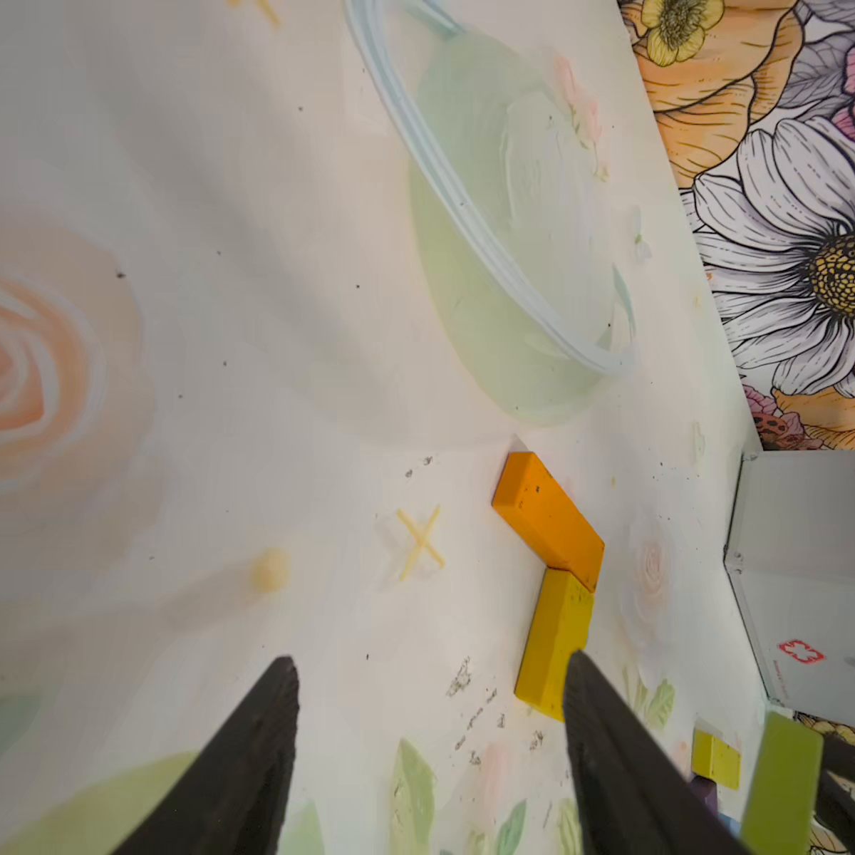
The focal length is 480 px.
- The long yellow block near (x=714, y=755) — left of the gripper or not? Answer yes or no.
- No.
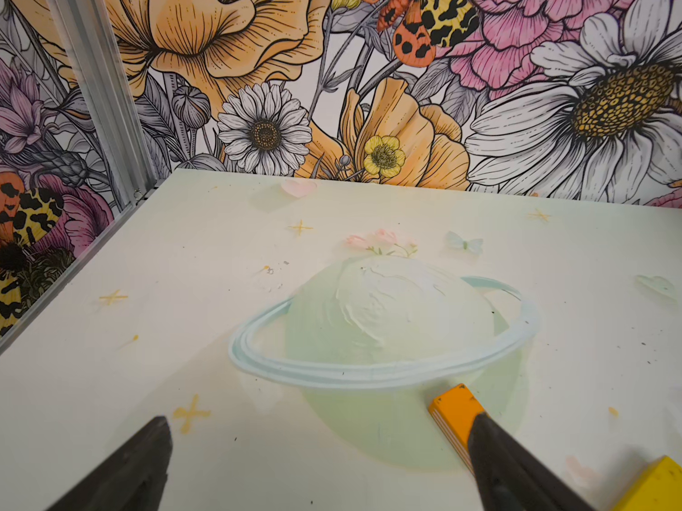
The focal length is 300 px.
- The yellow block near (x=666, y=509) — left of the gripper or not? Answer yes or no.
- No.
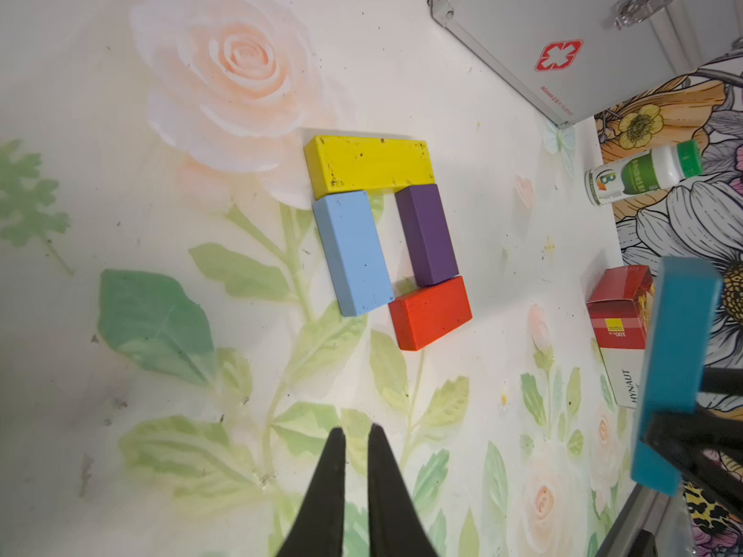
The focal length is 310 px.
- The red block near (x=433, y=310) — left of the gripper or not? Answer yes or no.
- No.
